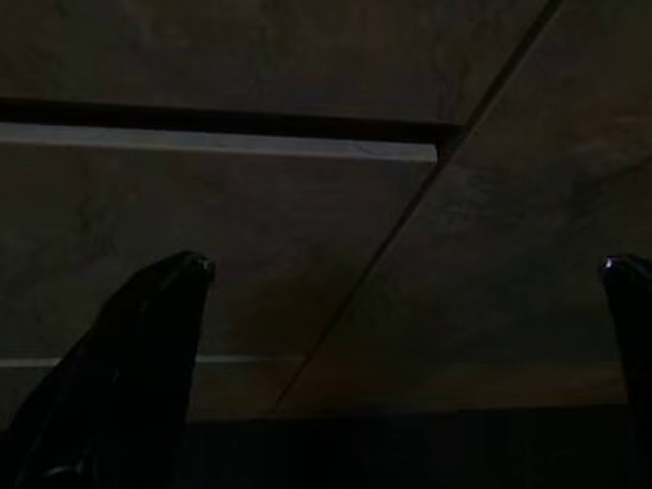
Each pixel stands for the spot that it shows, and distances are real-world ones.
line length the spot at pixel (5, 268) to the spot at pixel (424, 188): 16.9cm.
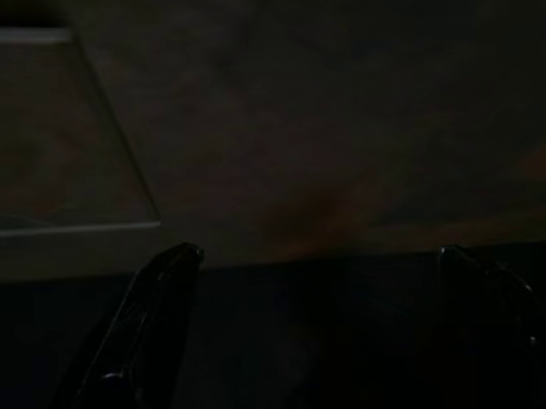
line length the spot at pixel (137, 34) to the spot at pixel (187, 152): 10.1cm.
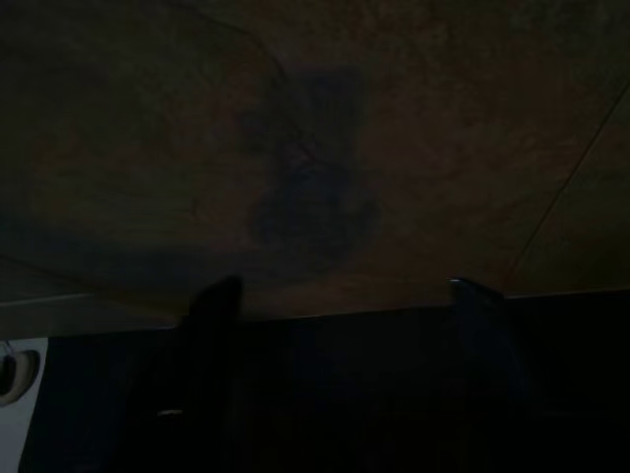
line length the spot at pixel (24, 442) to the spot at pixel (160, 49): 100.5cm.
